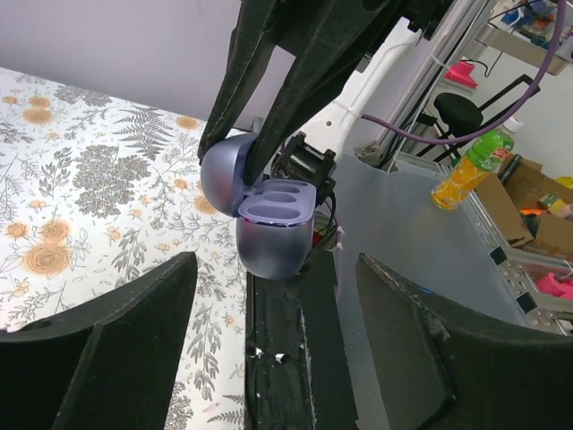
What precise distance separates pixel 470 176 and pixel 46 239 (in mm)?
732

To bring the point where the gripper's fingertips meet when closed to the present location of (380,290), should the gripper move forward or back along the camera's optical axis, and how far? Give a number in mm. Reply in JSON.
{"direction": "back", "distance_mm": 37}

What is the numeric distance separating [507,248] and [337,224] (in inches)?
15.23

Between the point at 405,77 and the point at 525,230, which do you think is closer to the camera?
the point at 405,77

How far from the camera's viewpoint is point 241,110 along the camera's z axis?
14.8 centimetres

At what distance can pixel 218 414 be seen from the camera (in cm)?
34.8

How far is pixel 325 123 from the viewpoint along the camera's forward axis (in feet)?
1.473

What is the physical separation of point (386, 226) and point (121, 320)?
2.067 ft

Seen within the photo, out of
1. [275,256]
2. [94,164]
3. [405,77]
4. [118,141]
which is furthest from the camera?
[405,77]

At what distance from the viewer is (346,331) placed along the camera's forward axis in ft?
1.536

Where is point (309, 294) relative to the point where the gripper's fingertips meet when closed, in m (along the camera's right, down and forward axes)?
(0.043, 0.088, 0.341)

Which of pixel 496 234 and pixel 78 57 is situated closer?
pixel 78 57

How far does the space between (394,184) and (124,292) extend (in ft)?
2.444

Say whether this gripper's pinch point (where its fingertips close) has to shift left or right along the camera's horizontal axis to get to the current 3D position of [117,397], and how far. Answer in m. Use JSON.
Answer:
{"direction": "left", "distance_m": 0.034}

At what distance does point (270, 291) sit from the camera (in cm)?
47.3

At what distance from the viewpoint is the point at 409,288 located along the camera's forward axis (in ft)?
0.333

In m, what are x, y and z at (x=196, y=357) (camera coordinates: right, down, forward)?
(-0.090, 0.151, 0.379)

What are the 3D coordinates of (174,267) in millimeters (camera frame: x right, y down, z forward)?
(-36, 17, 121)

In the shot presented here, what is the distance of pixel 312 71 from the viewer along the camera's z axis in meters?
0.126

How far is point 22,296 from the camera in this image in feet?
1.184

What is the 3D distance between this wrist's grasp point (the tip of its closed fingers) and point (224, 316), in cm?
29.9

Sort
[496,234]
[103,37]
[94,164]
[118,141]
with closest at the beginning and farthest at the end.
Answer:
[94,164]
[118,141]
[103,37]
[496,234]

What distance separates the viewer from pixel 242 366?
388 mm

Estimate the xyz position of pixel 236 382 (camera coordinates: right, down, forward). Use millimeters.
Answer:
(-46, 176, 375)

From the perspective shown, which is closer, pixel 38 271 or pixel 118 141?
pixel 38 271

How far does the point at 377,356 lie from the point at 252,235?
5.8 centimetres

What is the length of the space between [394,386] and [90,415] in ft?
0.250
